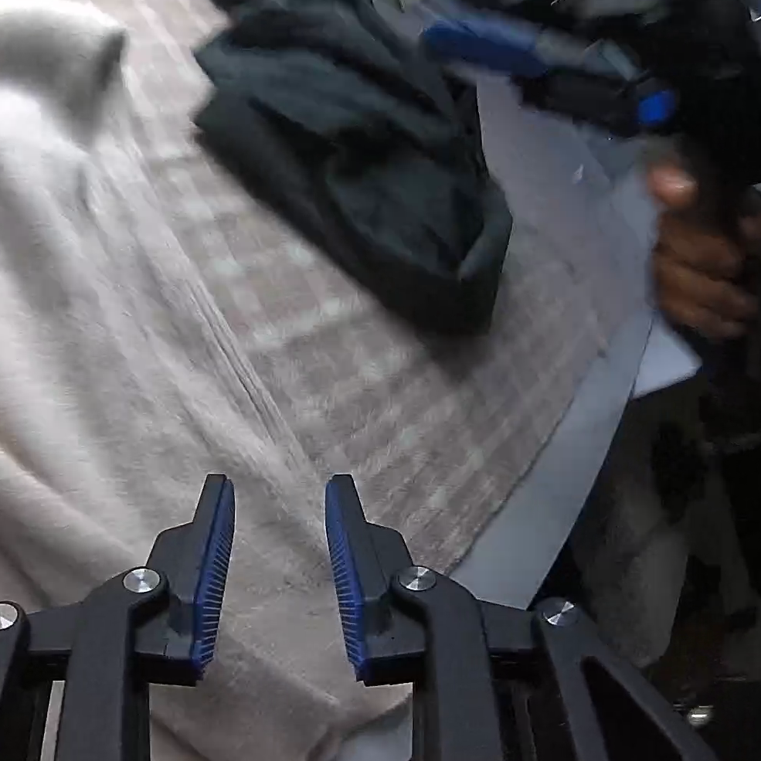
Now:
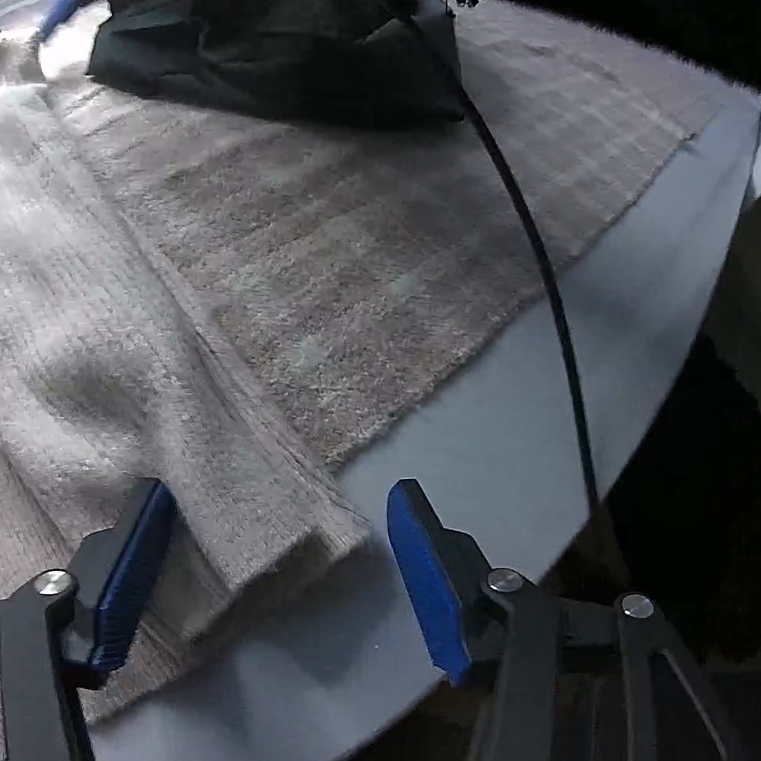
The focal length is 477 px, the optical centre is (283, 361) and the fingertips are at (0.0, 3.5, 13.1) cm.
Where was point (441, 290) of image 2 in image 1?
[454, 505]
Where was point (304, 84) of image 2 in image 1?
[405, 275]
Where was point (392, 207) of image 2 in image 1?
[438, 422]
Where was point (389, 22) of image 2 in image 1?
[482, 242]
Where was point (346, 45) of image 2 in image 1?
[452, 263]
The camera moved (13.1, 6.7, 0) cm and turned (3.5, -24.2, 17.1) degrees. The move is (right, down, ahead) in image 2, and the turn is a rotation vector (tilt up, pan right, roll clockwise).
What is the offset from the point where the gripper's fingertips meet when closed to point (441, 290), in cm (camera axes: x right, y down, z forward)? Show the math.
In image 1: (454, 505)
Lens distortion: significant, but it mostly cancels in the depth
Corrected for the turn = (454, 505) rotated by (-3.5, 24.2, -17.1) degrees = (808, 477)
Shift in x = 808 - 441 = 367 px
Pixels from centre = 808 - 283 = 525 px
Depth = (focal length * move right - pixels from centre * move ahead) / shift = (477 * 13.1 - 525 * 0) / 367 = (6248.7 - 0) / 367 = 6248.7 / 367 = 17.0 cm
Right of the camera: about 5.9 cm
Down from the camera: about -2.7 cm
From the fingertips = (right, down, depth) - fingertips = (5.9, -2.7, 17.0) - (0.0, 3.5, 13.1) = (5.9, -6.2, 3.9) cm
If I closed now, would that point be between the fingertips? no
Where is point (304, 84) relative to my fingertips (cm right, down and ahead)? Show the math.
In image 1: (405, 275)
Lens distortion: significant, but it mostly cancels in the depth
Corrected for the turn = (405, 275) rotated by (-3.5, 24.2, -17.1) degrees = (619, 217)
Shift in x = 619 - 304 = 315 px
Pixels from centre = 619 - 283 = 336 px
Depth = (focal length * move right - pixels from centre * move ahead) / shift = (477 * 13.1 - 336 * 0) / 315 = (6248.7 - 0) / 315 = 6248.7 / 315 = 19.8 cm
Right of the camera: about 1.0 cm
Down from the camera: about -13.1 cm
From the fingertips = (right, down, depth) - fingertips = (1.0, -13.1, 19.8) - (0.0, 3.5, 13.1) = (1.0, -16.6, 6.7) cm
If I closed now, would that point be between the fingertips? no
